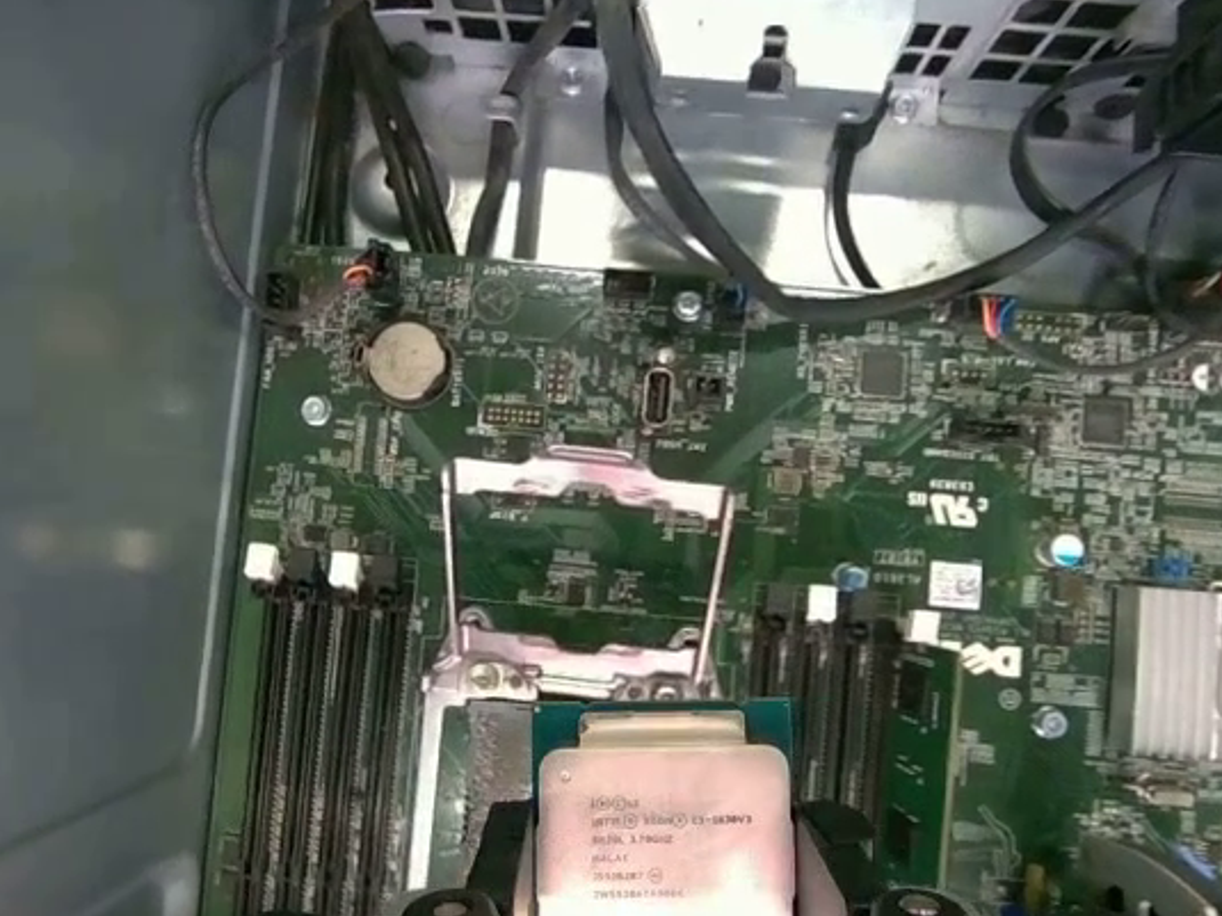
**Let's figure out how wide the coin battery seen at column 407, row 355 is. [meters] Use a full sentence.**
In reality, the coin battery seen at column 407, row 355 is 0.02 meters wide.

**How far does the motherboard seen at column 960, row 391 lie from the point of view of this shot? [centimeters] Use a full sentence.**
Measured from the camera, the motherboard seen at column 960, row 391 is 23 centimeters away.

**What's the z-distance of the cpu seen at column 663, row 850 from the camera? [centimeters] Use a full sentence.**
The camera sees the cpu seen at column 663, row 850 at a depth of 15 centimeters.

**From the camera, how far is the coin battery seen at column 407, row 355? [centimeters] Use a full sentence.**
From the viewpoint of this photo, the coin battery seen at column 407, row 355 is 23 centimeters away.

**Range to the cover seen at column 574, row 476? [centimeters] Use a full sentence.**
The cover seen at column 574, row 476 is at a depth of 23 centimeters.

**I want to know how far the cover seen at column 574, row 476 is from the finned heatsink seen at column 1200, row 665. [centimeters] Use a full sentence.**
From the cover seen at column 574, row 476 to the finned heatsink seen at column 1200, row 665 it is 16 centimeters.

